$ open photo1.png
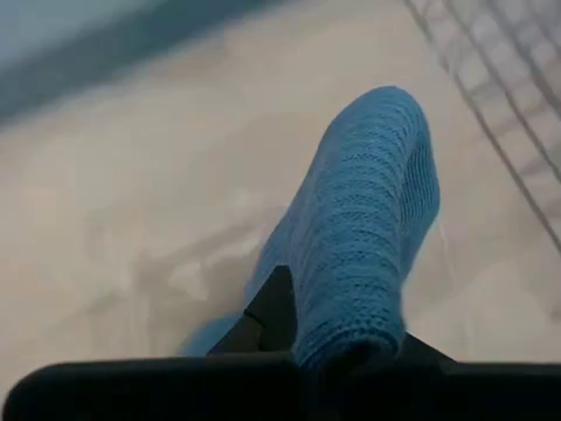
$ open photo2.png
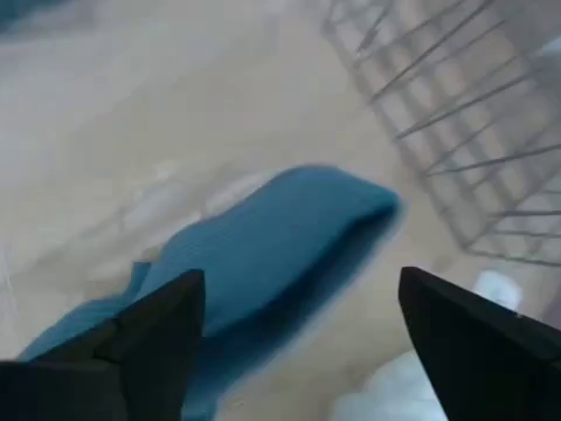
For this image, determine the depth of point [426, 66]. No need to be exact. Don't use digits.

twenty-seven centimetres

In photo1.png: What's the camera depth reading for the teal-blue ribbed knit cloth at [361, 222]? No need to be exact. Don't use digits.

eight centimetres

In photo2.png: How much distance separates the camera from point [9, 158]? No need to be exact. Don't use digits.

nineteen centimetres

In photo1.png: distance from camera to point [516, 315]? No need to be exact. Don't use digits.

twenty-two centimetres

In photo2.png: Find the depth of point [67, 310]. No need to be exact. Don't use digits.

eighteen centimetres

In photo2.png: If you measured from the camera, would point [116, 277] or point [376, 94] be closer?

point [116, 277]

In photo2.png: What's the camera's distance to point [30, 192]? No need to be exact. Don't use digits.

nineteen centimetres

